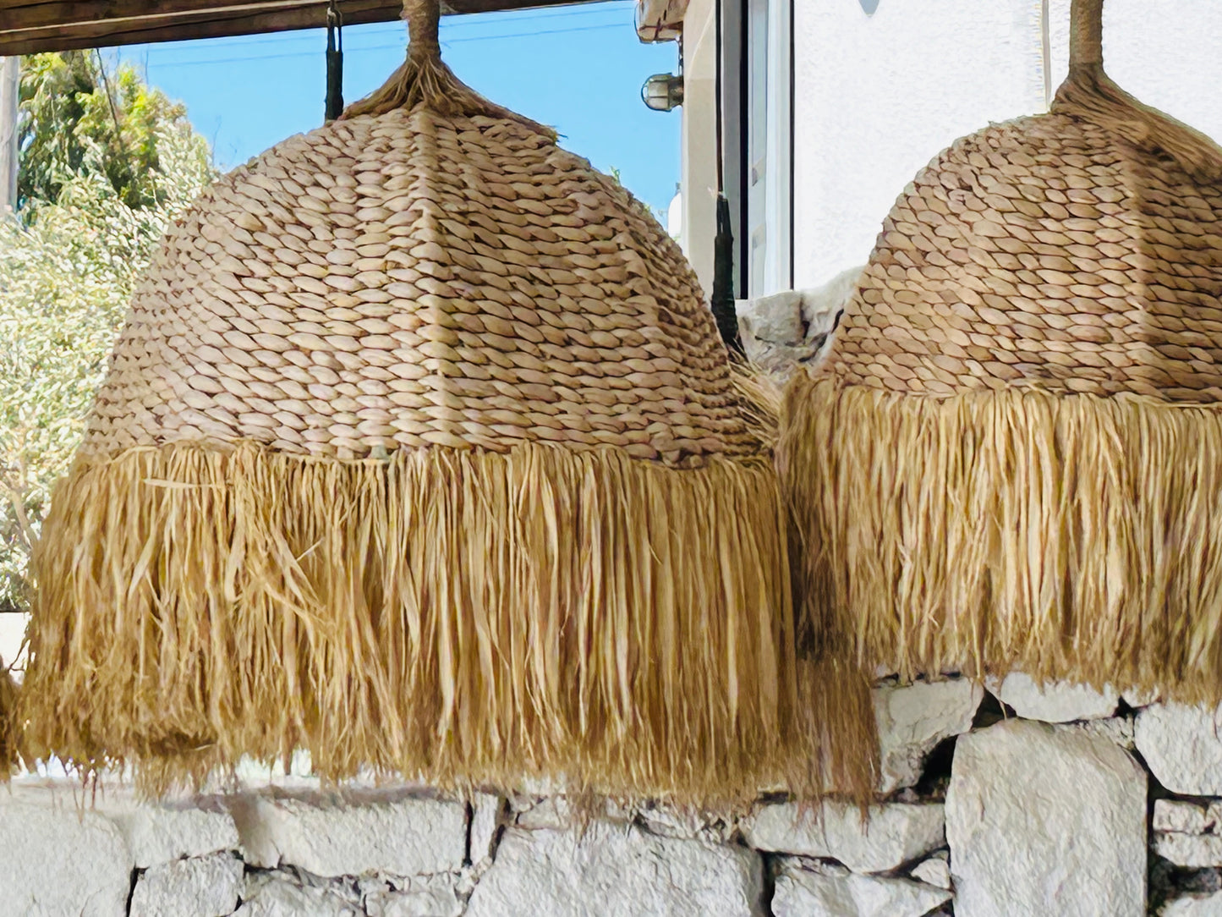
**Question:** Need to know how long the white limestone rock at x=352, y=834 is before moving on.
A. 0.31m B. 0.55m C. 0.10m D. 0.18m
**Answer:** A.

